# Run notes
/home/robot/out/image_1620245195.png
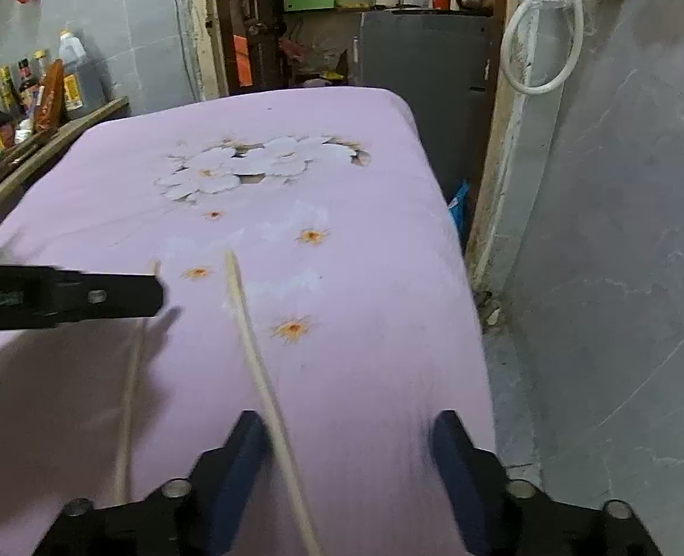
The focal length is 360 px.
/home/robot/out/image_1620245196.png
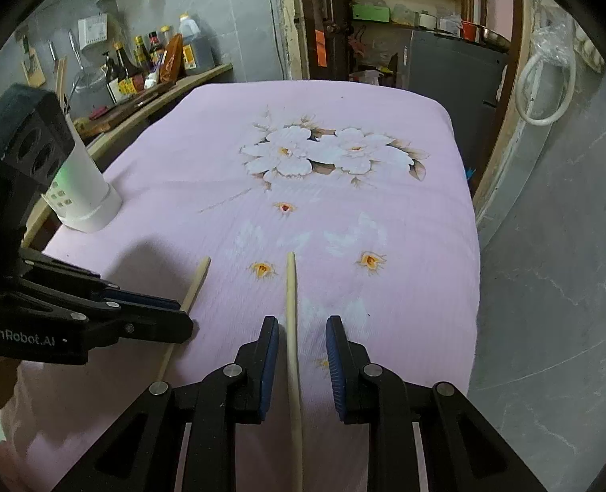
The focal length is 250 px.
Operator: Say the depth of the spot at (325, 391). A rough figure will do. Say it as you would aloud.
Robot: ten centimetres
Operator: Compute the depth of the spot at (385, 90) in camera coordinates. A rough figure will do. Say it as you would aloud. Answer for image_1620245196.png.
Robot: thirty-two centimetres
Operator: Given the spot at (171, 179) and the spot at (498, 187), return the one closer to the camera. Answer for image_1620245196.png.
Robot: the spot at (171, 179)
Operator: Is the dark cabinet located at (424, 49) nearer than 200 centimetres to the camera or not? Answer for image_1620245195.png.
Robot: yes
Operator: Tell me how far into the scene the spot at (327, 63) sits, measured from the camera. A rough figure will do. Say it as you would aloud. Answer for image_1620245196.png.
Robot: one hundred fifteen centimetres
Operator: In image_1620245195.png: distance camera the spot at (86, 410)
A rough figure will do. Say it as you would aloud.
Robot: twelve centimetres
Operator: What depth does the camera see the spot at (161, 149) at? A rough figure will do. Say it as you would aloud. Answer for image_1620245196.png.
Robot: twenty-eight centimetres
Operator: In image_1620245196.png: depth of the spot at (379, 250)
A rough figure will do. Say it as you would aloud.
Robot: fifteen centimetres
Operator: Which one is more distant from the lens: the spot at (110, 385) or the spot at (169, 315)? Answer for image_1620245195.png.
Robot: the spot at (169, 315)
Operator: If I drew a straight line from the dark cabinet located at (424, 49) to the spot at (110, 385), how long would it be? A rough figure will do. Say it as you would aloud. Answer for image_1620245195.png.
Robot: one hundred nineteen centimetres
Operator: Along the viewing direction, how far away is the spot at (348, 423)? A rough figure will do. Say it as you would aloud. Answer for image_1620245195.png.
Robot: twelve centimetres
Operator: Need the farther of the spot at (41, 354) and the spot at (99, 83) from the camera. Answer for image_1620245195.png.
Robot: the spot at (99, 83)
